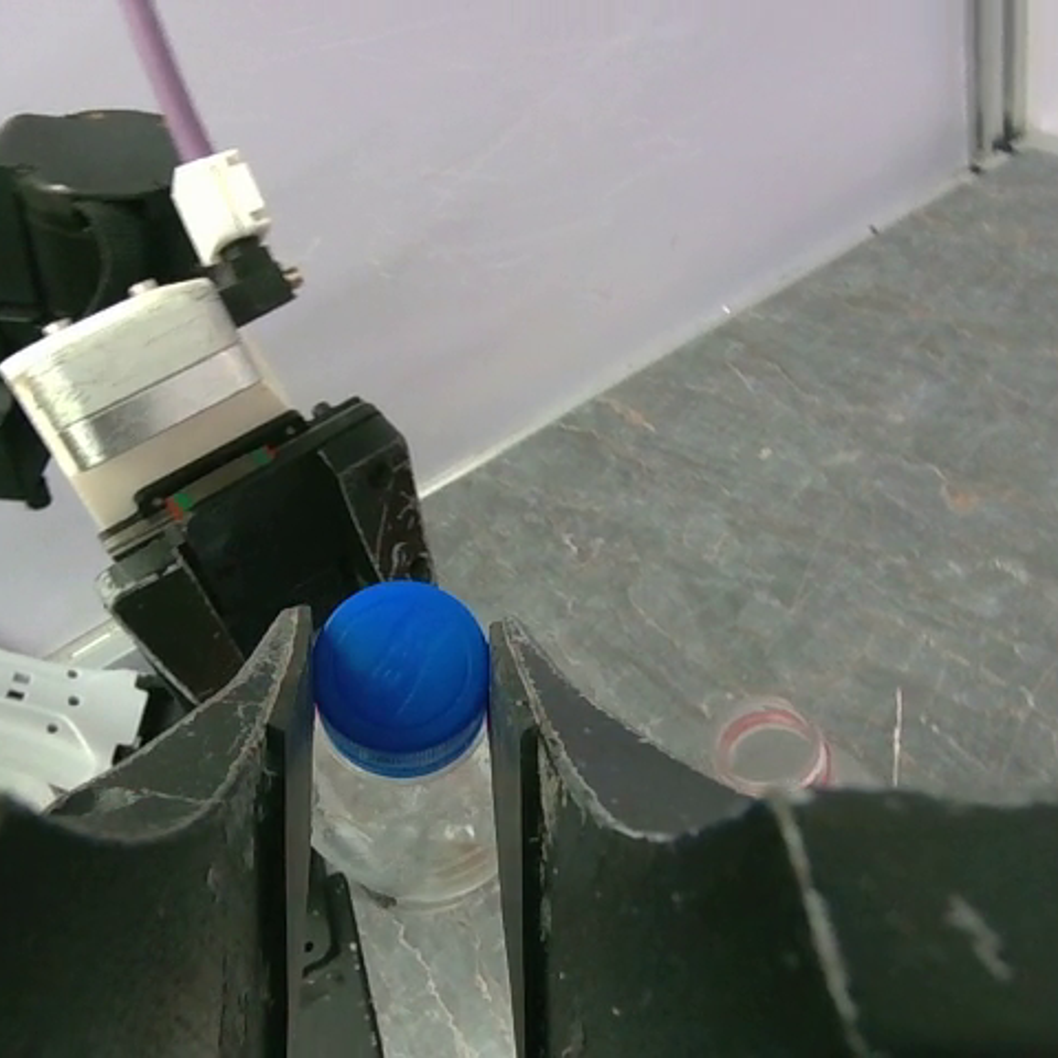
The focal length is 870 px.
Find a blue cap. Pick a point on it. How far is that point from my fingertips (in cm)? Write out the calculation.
Where the fingertips would meet: at (404, 634), depth: about 14.9 cm
Blue cap: at (400, 651), depth: about 13.9 cm
Ahead = object depth - fingertip depth = 13.9 - 14.9 = -1.0 cm
Right of the fingertips: about -0.1 cm
Down from the fingertips: about 0.2 cm
Distance = sqrt(ahead^2 + right^2 + down^2) = sqrt((-1.0)^2 + (-0.1)^2 + 0.2^2) = 1.0 cm
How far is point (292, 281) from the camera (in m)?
0.190
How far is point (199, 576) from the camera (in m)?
0.227
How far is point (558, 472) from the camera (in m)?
0.685
